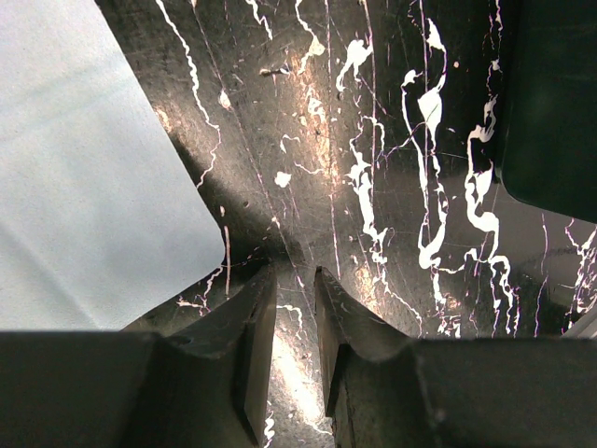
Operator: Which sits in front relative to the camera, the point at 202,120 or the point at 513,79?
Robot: the point at 202,120
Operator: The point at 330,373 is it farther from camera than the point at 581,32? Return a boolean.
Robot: false
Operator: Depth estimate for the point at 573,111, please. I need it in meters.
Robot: about 0.156 m
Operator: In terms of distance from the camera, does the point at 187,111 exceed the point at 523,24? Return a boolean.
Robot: false
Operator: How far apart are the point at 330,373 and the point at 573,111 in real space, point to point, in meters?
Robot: about 0.154 m
